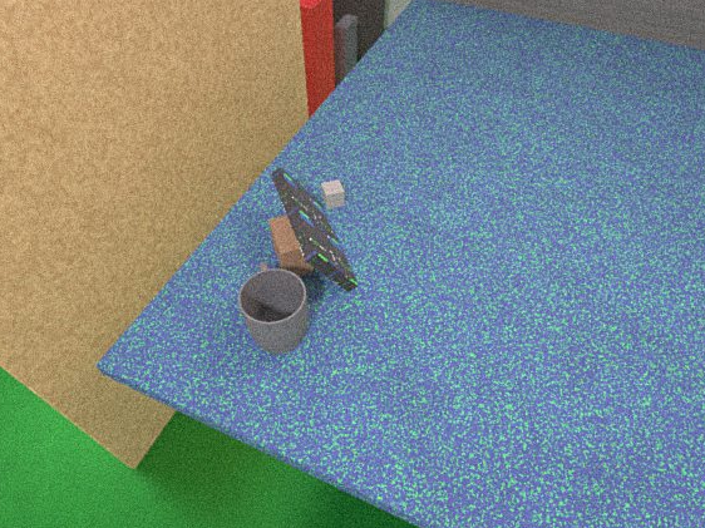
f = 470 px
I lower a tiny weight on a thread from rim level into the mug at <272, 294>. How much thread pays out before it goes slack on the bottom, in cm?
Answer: 7.2
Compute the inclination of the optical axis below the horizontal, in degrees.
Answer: 51
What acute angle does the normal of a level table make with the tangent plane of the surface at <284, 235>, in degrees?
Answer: 90
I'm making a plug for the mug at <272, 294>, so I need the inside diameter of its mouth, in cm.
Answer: 7.1
